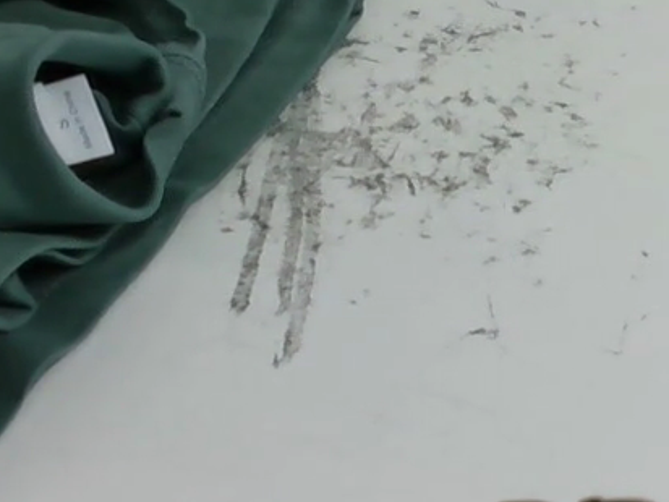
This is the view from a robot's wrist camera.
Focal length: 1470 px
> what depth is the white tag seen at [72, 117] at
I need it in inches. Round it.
14 in
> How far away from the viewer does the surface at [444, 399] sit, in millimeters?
333 mm
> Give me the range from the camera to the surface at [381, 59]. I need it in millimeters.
452 mm
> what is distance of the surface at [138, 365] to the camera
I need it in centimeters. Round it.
35 cm
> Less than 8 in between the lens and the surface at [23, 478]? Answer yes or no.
no
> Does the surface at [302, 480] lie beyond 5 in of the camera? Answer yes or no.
yes
